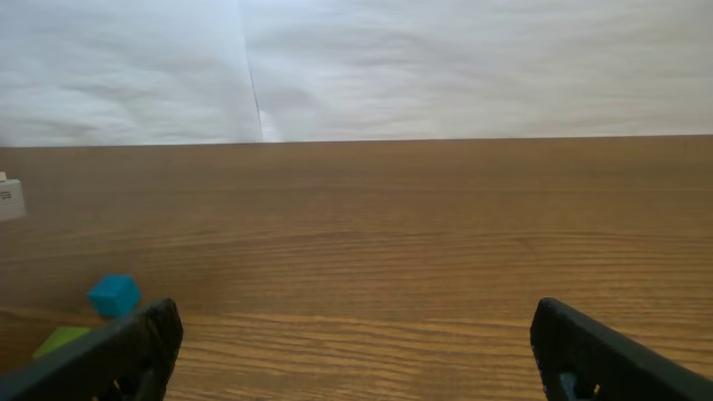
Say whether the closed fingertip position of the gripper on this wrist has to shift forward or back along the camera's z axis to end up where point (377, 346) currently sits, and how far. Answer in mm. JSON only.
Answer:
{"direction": "forward", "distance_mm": 188}

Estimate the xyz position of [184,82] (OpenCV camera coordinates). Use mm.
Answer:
(-286, -204, 610)

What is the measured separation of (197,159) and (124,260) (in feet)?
0.830

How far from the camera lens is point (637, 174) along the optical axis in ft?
1.600

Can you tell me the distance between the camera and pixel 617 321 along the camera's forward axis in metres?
0.293

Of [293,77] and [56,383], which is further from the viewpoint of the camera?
[293,77]

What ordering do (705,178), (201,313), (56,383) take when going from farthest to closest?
(705,178) > (201,313) > (56,383)

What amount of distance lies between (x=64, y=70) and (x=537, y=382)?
2.636ft

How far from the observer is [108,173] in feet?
1.932

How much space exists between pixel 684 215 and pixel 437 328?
333mm

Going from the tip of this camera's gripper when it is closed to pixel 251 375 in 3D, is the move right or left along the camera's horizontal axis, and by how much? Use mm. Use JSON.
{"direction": "left", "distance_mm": 78}

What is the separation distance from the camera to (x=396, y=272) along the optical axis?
0.359 m

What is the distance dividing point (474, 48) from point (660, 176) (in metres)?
0.304

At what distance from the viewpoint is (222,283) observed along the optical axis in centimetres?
36.0

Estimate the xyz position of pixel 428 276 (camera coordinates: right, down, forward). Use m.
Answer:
(0.071, 0.069, 0.350)

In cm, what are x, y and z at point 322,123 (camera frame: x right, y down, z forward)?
(-5.5, -14.0, 62.6)

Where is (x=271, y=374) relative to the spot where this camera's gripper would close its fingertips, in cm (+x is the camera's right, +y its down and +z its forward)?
(-6.3, 9.7, 17.3)

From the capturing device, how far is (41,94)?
0.645 metres

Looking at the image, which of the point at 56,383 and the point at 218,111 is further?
the point at 218,111

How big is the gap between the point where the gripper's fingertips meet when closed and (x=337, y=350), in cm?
20.7

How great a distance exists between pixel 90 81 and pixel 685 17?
2.988 ft

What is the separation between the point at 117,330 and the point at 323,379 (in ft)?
0.705

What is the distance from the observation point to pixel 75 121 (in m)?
0.671

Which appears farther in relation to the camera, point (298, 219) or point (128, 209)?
point (128, 209)

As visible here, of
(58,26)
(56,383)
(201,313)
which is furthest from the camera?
(58,26)

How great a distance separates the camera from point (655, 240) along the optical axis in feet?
1.229

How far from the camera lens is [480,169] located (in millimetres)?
527
